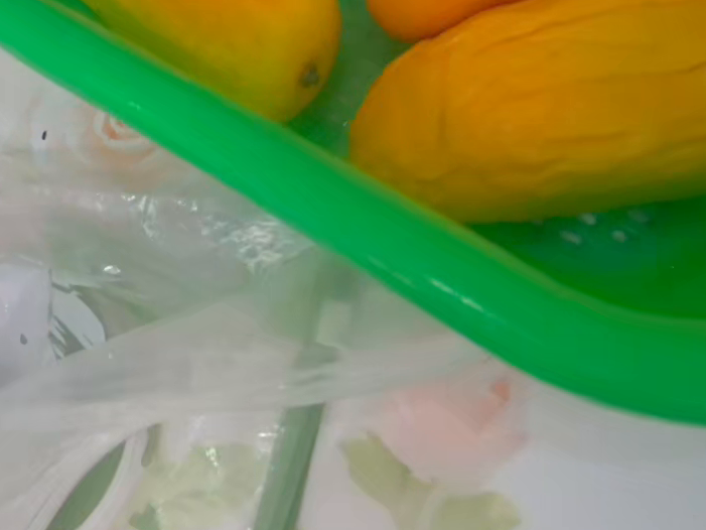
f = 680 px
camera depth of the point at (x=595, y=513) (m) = 0.228
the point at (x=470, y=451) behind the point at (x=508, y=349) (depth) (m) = 0.088
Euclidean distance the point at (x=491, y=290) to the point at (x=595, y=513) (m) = 0.111
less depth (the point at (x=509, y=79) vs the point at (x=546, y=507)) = point at (x=509, y=79)
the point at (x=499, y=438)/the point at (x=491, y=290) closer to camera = point at (x=491, y=290)
